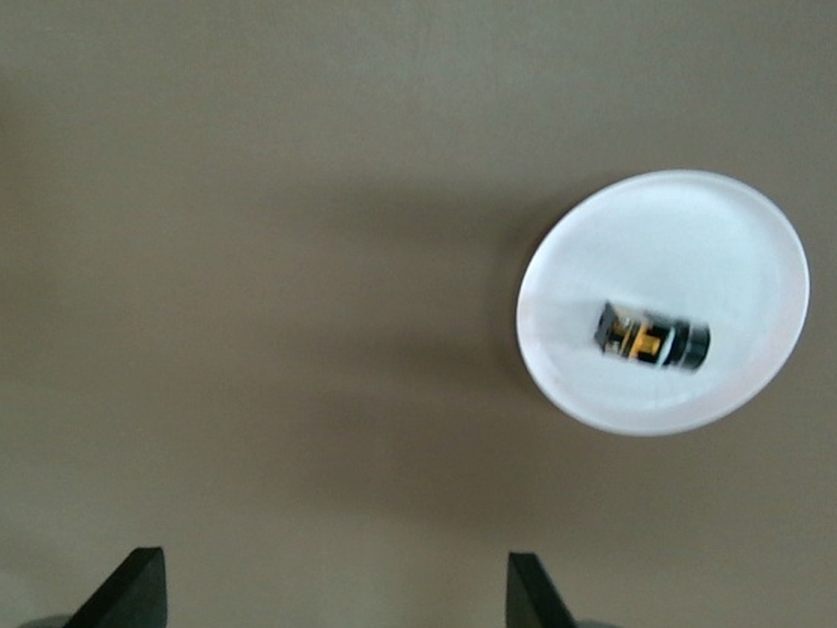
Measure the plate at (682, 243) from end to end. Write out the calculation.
True size ≈ 18.5 cm
Edge pixels: (518, 302), (807, 302)
Size in the image = 807 − 518 = 289 px
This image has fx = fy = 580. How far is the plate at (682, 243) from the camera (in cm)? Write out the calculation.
Depth = focal length × true size ÷ size in the image = 580 × 18.5 ÷ 289 = 37.1 cm
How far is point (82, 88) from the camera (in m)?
0.410
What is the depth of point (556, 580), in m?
0.510
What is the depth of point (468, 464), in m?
0.479
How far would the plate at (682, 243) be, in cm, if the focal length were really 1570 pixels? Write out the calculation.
Depth = focal length × true size ÷ size in the image = 1570 × 18.5 ÷ 289 = 100.5 cm
